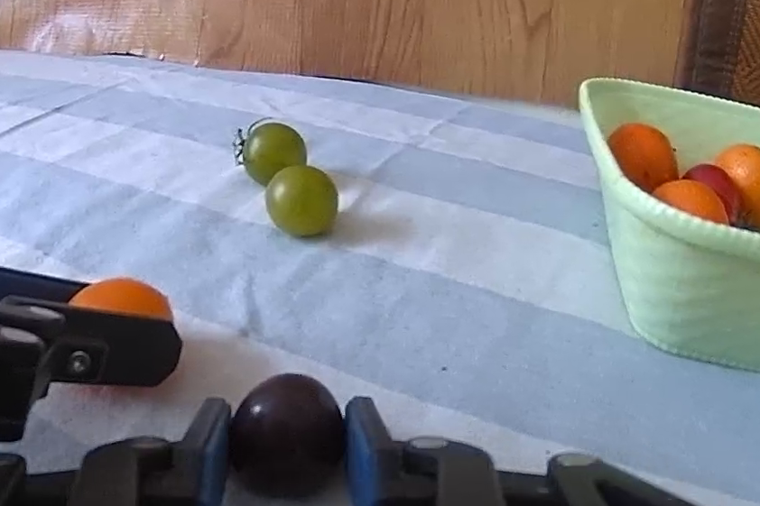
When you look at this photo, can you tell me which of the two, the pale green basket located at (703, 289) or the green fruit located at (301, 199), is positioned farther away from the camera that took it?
the green fruit
